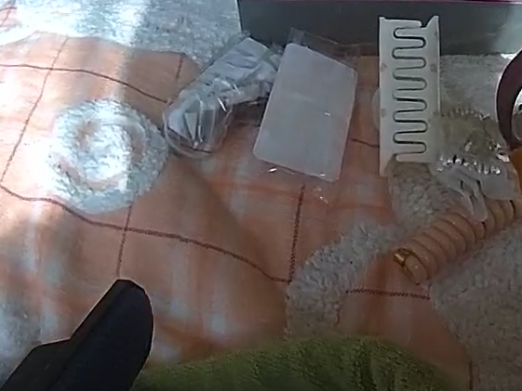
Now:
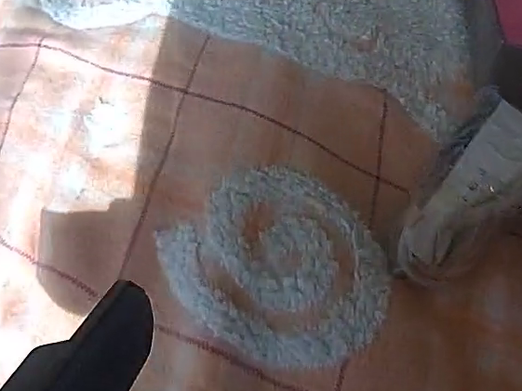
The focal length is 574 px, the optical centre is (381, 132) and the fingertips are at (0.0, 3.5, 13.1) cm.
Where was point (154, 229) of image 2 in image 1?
[26, 144]
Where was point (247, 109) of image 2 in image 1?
[85, 71]
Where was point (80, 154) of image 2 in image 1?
out of view
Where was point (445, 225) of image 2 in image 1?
[188, 108]
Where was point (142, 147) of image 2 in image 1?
[22, 102]
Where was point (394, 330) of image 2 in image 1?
[164, 181]
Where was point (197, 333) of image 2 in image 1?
[45, 195]
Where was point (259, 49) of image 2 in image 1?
[98, 39]
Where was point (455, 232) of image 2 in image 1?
[199, 115]
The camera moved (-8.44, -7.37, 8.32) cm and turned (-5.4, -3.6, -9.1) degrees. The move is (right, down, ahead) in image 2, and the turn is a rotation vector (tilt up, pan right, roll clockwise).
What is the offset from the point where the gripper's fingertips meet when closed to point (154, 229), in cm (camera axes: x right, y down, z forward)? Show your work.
Same point in image 1: (26, 144)
Lens distortion: too large to triangulate
Estimated depth: about 16.7 cm
Right of the camera: about -7.0 cm
Down from the camera: about 3.0 cm
From the fingertips = (right, down, depth) - fingertips = (-7.0, 3.0, 16.7) - (0.0, 3.5, 13.1) = (-7.0, -0.5, 3.6) cm
Between the fingers? no
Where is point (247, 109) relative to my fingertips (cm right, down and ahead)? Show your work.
Same point in image 1: (85, 71)
Lens distortion: too large to triangulate
Estimated depth: about 19.8 cm
Right of the camera = (x - centre x) * depth / focal length = (247 - 381) * 19.8 / 574 = -4.6 cm
Down from the camera = (y - centre y) * depth / focal length = (109 - 132) * 19.8 / 574 = -0.8 cm
From the fingertips = (right, down, depth) - fingertips = (-4.6, -0.8, 19.8) - (0.0, 3.5, 13.1) = (-4.6, -4.3, 6.7) cm
Between the fingers? no
